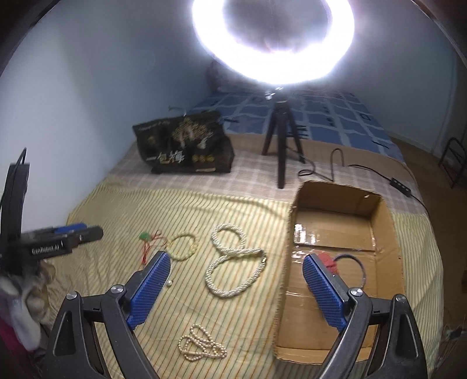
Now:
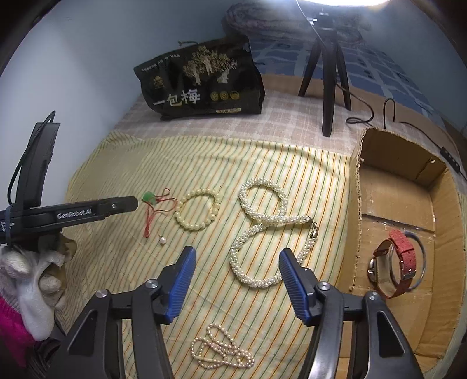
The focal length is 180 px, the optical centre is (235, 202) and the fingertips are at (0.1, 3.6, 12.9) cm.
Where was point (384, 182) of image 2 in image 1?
[323, 219]
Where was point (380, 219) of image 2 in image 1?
[317, 246]
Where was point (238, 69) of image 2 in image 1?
[213, 138]
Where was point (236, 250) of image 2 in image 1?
[210, 272]
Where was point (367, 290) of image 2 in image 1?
[310, 297]
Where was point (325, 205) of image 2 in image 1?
[273, 240]
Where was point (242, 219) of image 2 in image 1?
[214, 252]
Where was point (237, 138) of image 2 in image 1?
[211, 193]
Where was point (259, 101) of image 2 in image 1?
[228, 162]
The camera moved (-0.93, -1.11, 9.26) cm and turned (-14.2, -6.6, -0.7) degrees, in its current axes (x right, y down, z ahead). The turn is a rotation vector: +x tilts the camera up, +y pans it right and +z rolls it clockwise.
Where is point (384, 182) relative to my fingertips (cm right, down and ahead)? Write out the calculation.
Same point in image 1: (323, 219)
Lens distortion: too large to triangulate
Depth ≈ 17.6 cm
Right of the camera ≈ 19.8 cm
Down from the camera ≈ -2.7 cm
From the fingertips = (right, down, depth) - fingertips = (19.8, -2.7, 17.6) - (0.1, 3.6, 12.9) = (19.7, -6.3, 4.7) cm
Between the fingers? no
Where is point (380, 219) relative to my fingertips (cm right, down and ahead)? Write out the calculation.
Same point in image 1: (317, 246)
Lens distortion: too large to triangulate
Depth ≈ 15.9 cm
Right of the camera ≈ 17.1 cm
Down from the camera ≈ 2.0 cm
From the fingertips = (right, down, depth) - fingertips = (17.1, 2.0, 15.9) - (0.1, 3.6, 12.9) = (17.0, -1.6, 3.0) cm
Between the fingers? no
